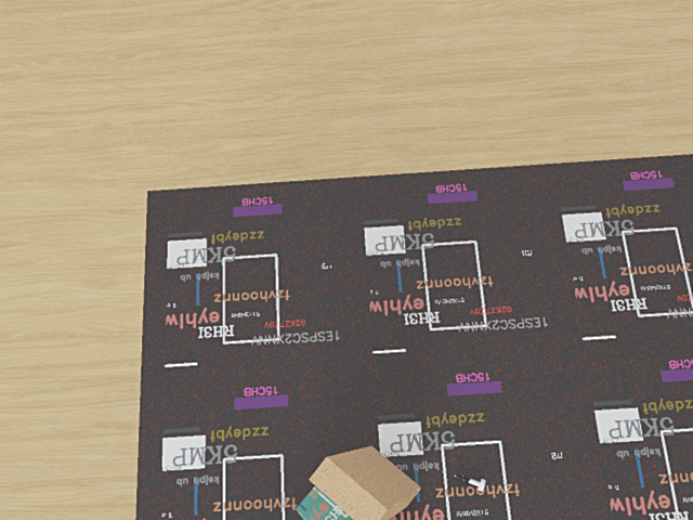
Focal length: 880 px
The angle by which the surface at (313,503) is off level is 0°.
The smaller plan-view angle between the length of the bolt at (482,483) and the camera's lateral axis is 21°.
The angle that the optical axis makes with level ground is 67°.
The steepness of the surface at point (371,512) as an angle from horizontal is 17°.
